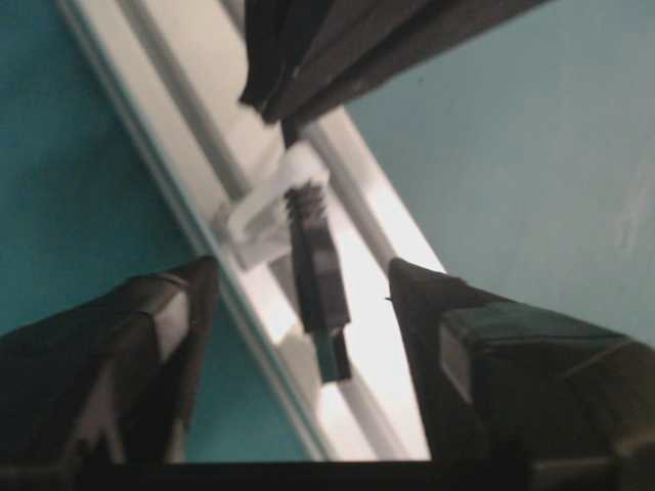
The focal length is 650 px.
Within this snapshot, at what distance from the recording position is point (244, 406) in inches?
7.76

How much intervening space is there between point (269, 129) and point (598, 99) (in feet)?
0.481

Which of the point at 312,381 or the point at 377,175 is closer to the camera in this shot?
the point at 312,381

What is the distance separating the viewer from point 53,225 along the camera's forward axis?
0.201 metres

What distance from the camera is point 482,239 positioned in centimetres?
23.2

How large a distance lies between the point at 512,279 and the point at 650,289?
0.057 meters

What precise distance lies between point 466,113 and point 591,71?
64mm

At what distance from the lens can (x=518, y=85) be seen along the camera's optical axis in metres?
0.257

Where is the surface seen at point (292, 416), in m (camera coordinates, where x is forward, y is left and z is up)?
(0.191, 0.007, -0.052)

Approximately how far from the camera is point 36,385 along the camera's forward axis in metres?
0.080

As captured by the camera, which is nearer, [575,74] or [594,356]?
[594,356]

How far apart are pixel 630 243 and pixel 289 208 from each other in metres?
0.162

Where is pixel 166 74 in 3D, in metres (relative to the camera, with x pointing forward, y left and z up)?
(0.198, 0.045, 0.051)

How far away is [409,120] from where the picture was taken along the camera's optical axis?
0.240 metres

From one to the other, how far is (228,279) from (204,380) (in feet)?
0.114

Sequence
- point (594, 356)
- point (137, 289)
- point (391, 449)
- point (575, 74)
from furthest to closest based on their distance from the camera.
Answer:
1. point (575, 74)
2. point (391, 449)
3. point (137, 289)
4. point (594, 356)

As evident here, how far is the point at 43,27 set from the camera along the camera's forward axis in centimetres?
22.0

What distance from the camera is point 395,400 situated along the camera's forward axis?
17.9 centimetres

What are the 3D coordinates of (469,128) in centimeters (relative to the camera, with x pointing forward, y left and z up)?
(24.5, -5.8, 4.2)

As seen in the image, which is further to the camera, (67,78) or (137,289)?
(67,78)

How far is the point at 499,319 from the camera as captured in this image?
0.105 meters

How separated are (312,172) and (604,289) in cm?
14.6

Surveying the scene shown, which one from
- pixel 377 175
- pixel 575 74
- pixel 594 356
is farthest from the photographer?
pixel 575 74
